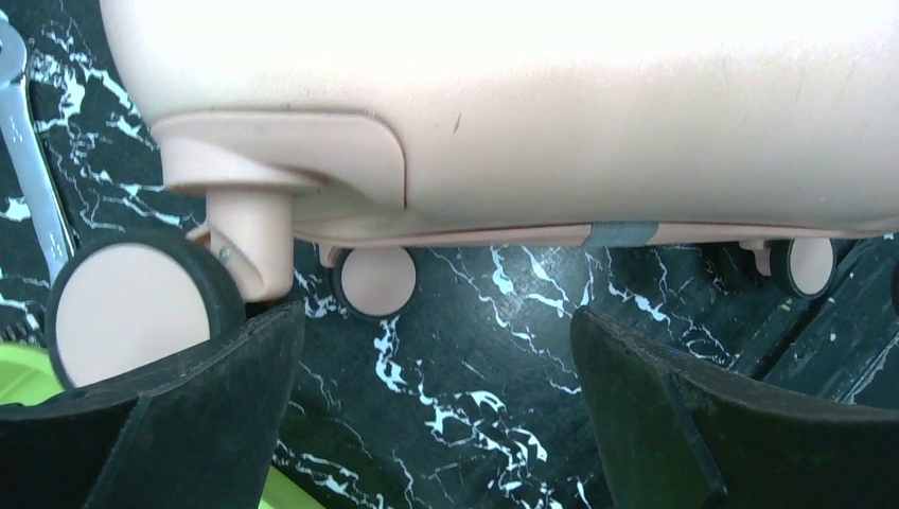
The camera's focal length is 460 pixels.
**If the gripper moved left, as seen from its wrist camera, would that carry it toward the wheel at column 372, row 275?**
Yes

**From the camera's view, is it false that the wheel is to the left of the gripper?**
No

